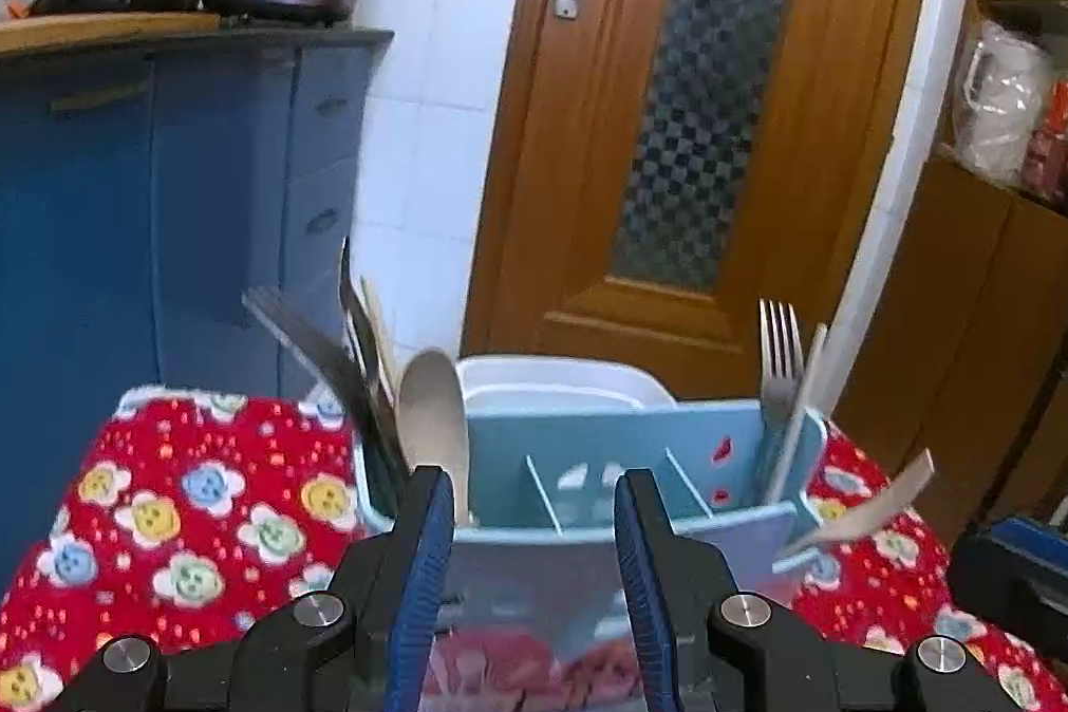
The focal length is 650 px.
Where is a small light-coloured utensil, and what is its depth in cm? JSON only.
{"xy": [865, 508], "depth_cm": 23.2}
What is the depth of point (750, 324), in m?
1.48
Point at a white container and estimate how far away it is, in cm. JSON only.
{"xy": [564, 381], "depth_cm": 39.1}
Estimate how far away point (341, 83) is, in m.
1.17
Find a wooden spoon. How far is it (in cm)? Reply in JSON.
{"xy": [434, 413], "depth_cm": 21.3}
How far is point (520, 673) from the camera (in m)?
0.21
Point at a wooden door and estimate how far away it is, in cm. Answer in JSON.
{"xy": [723, 17], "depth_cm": 121.7}
